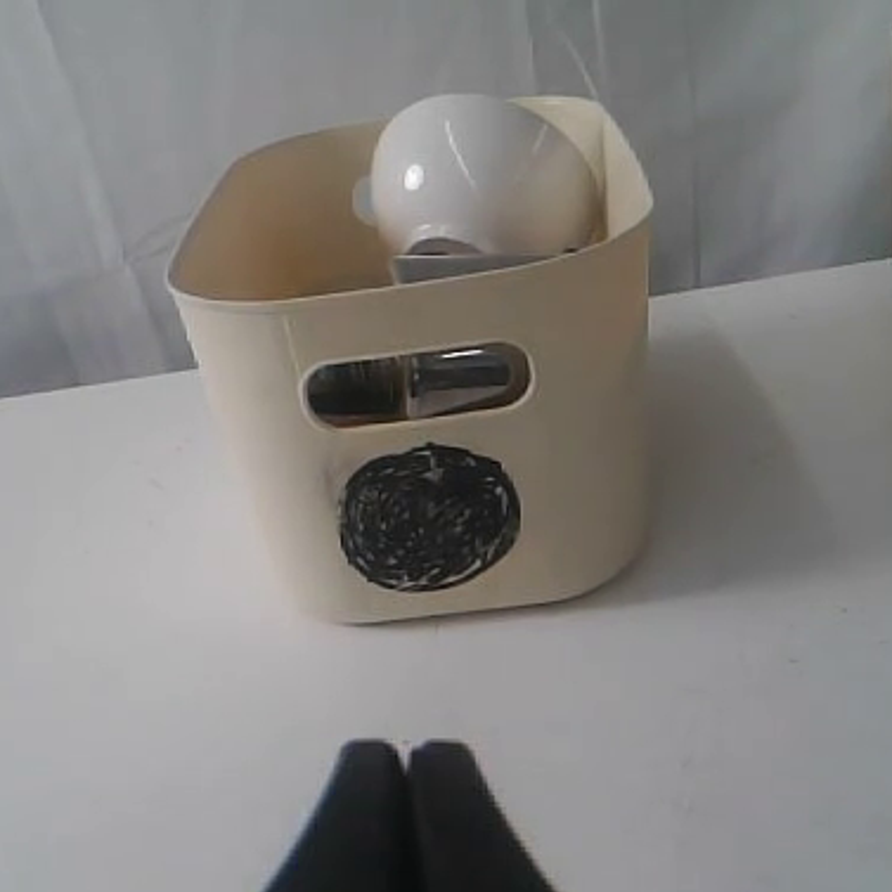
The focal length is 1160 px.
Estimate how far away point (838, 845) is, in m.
0.331
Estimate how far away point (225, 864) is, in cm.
36.4
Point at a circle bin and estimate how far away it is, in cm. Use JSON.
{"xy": [500, 507], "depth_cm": 42.0}
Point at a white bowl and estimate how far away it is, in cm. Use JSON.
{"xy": [474, 176], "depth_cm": 50.7}
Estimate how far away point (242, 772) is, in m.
0.400
